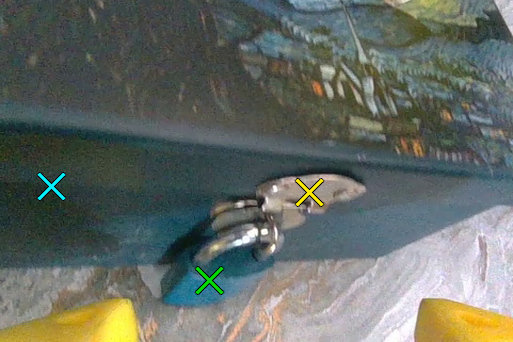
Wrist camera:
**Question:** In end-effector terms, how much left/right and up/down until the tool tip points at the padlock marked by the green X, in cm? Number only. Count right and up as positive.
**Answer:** (-1.6, 0.1)

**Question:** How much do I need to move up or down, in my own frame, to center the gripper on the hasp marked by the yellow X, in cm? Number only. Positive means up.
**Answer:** 3.3

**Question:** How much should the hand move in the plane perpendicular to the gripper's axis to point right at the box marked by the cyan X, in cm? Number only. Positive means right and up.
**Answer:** (-3.6, 4.0)

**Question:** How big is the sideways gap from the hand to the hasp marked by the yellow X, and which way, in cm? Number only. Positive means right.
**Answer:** 0.6

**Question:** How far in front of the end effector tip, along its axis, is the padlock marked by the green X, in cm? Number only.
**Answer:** 1.2

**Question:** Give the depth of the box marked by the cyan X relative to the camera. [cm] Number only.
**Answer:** 6.6

